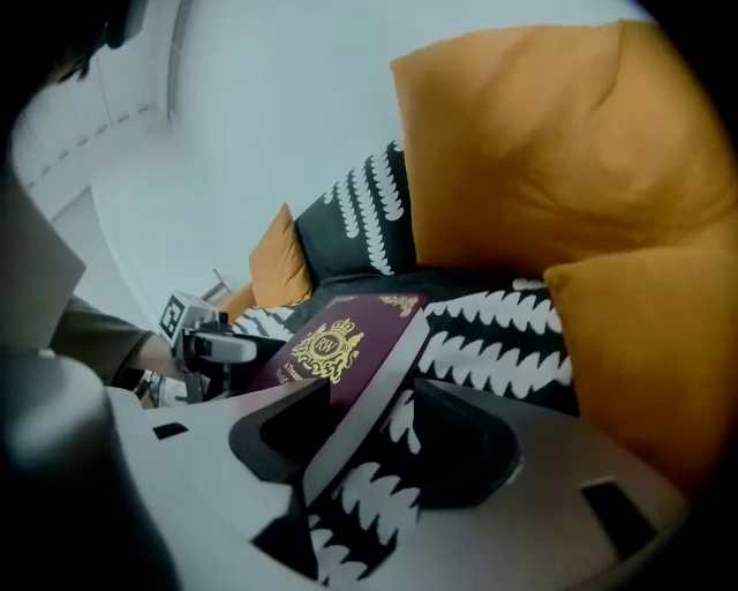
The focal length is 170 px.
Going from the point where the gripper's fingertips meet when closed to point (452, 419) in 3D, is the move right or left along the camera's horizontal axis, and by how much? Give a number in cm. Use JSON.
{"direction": "right", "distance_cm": 4.1}

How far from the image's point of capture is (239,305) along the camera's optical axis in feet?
2.800

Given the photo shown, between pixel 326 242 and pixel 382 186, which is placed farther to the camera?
pixel 326 242

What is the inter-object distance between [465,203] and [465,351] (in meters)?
0.169

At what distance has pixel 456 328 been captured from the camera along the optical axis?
164mm

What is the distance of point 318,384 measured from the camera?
0.084m

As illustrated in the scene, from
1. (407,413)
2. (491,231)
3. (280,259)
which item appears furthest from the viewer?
(280,259)

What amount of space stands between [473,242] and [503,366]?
0.157 m

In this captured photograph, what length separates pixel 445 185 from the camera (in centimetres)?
18.9

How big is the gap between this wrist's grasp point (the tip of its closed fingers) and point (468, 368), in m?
0.097

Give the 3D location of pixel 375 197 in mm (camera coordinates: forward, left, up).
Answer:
(359, -13, 214)

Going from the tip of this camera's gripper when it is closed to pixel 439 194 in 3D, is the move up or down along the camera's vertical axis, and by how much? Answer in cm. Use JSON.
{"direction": "up", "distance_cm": 18.6}

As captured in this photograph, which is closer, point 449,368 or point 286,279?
point 449,368

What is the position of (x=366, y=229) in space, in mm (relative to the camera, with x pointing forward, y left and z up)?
(406, 9, 157)

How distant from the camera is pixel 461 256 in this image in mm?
236

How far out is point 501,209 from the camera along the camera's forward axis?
0.154 m

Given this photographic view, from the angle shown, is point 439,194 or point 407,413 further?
point 439,194

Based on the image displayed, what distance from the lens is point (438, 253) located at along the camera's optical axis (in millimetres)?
271

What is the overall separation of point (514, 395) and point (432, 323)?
10.4cm

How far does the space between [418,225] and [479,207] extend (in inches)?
4.57

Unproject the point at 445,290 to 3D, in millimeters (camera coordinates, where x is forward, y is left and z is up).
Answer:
(250, -114, 6)

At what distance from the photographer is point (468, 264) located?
236 mm

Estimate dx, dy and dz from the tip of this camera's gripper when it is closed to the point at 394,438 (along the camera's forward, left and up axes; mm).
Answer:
(7, -27, -60)

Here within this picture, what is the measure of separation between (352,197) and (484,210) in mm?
329

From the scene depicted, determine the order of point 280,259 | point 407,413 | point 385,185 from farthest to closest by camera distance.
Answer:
point 280,259 → point 385,185 → point 407,413

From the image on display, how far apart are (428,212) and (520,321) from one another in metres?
0.191

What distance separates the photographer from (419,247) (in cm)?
30.6
